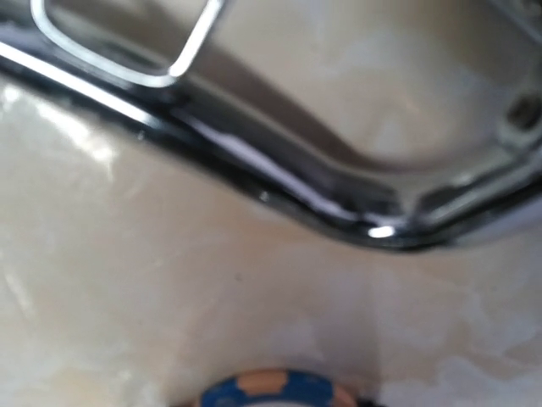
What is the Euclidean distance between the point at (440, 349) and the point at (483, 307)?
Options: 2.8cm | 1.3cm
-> 1.3cm
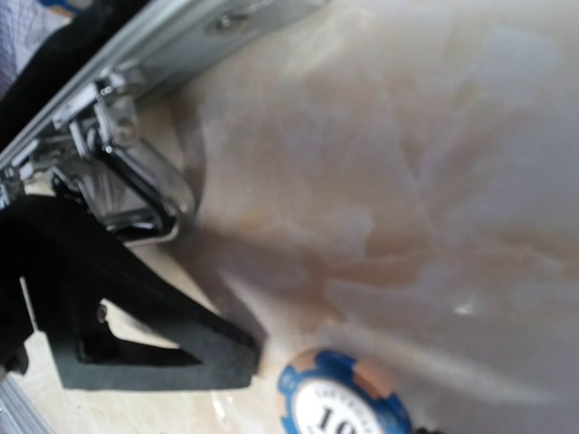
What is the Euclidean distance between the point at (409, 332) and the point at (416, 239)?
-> 2.0cm
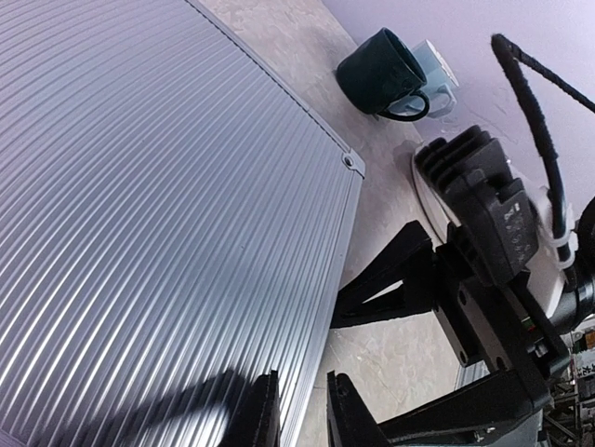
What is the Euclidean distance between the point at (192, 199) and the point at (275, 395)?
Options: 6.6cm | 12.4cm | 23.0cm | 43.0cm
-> 6.6cm
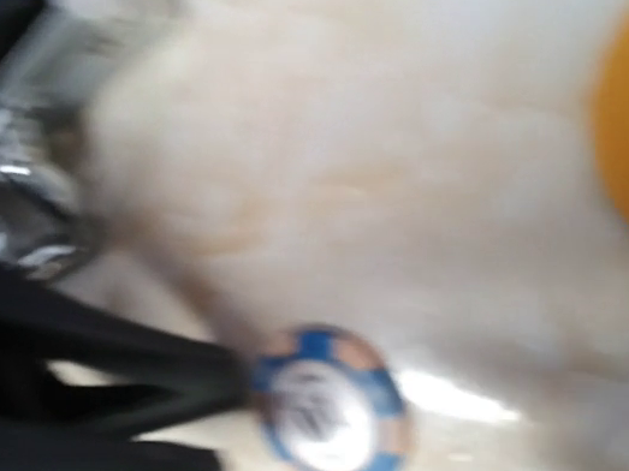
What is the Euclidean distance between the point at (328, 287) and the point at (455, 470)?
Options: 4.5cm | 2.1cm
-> 4.5cm
